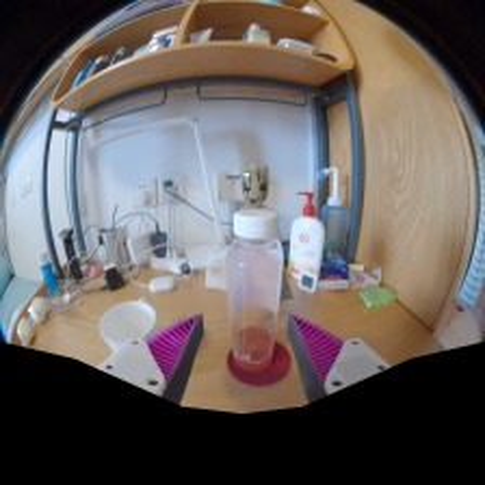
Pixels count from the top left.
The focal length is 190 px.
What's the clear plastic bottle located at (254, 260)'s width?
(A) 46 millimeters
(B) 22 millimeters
A
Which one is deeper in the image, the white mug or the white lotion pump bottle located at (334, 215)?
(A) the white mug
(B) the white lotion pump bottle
B
